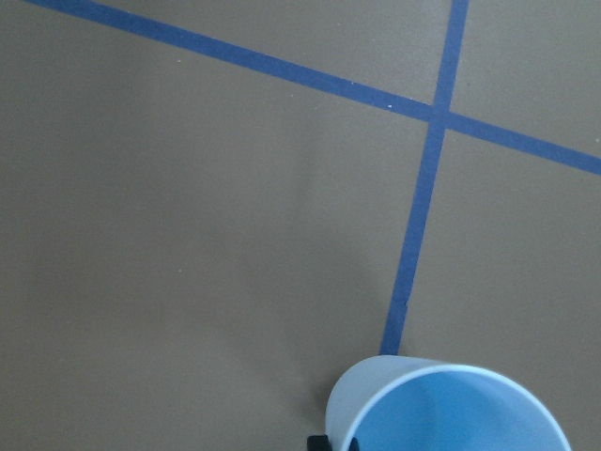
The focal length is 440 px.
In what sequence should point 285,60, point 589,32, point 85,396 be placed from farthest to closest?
point 589,32, point 285,60, point 85,396

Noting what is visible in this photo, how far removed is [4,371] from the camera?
0.20 meters

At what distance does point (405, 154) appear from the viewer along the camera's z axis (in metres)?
0.23

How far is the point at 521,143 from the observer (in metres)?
0.25

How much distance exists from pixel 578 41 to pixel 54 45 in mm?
289

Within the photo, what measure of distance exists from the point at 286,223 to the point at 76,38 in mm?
138

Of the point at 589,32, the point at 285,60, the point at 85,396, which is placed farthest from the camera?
the point at 589,32

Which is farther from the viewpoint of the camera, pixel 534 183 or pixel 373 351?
pixel 534 183

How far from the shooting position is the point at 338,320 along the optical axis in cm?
22.3

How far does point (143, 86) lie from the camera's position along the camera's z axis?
217mm

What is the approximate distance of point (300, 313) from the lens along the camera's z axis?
0.722 feet

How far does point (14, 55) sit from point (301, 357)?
20.3 cm

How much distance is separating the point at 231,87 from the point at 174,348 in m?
0.13

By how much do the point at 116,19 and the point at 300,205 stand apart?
13.1 cm

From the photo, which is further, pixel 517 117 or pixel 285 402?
pixel 517 117

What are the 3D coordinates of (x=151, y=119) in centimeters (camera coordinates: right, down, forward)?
(-7.4, -5.3, 21.6)

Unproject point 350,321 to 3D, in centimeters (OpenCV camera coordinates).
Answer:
(2.6, 4.8, 22.3)

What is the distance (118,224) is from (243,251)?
61mm

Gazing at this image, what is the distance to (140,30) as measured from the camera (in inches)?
8.62

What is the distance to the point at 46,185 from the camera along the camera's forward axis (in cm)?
20.7

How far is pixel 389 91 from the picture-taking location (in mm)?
236

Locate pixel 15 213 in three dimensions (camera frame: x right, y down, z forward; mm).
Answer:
(-134, -6, 204)
